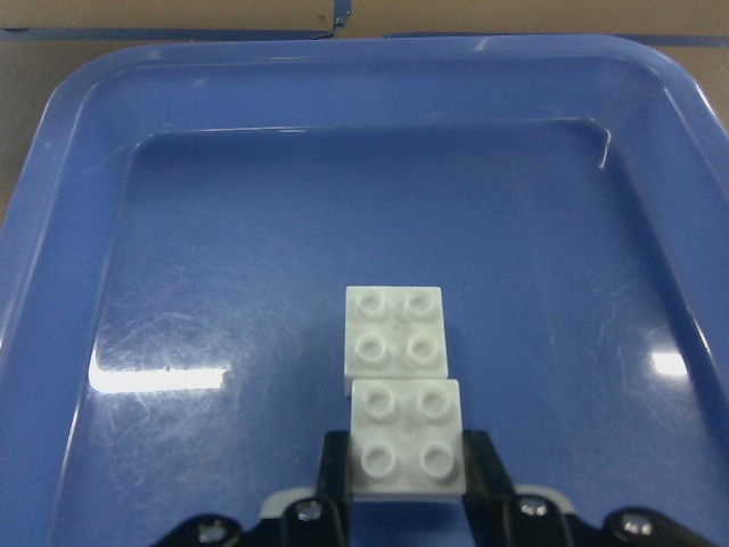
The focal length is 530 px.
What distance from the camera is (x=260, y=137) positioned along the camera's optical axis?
24.1 cm

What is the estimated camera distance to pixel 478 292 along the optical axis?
201mm

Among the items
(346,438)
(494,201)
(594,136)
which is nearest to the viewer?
(346,438)

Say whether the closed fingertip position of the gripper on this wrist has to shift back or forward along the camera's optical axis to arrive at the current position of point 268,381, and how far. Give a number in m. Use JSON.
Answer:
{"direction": "forward", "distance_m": 0.020}

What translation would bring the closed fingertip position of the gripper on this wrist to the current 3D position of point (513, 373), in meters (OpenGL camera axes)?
(0.039, 0.023, -0.024)

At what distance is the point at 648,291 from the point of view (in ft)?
0.663

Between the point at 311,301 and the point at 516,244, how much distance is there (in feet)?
0.279

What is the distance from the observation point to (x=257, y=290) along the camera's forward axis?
7.85 inches

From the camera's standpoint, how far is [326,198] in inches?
8.79

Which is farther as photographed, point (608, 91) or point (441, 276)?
point (608, 91)

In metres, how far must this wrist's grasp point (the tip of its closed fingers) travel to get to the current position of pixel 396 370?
0.028

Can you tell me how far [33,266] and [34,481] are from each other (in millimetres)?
66

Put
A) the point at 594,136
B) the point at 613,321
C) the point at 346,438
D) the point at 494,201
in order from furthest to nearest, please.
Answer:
the point at 594,136 > the point at 494,201 > the point at 613,321 > the point at 346,438

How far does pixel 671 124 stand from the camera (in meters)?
0.216

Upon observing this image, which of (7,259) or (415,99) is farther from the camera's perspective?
(415,99)

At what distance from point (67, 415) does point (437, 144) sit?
181mm

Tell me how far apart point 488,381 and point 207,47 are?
179mm

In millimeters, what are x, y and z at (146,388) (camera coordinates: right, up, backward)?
(-74, -38, -178)

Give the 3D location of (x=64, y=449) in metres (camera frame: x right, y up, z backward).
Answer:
(-0.095, -0.055, -0.165)

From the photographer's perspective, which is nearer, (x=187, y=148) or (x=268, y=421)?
(x=268, y=421)

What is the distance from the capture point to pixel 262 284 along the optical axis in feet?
0.658

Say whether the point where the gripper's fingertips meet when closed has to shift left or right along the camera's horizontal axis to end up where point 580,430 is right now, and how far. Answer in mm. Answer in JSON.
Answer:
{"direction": "right", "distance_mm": 58}

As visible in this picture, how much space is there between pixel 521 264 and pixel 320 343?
0.084m

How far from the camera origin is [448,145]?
0.791ft

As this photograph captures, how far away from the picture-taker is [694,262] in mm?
199

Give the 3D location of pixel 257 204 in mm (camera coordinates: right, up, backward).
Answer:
(-45, 29, -221)

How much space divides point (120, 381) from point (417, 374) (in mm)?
101
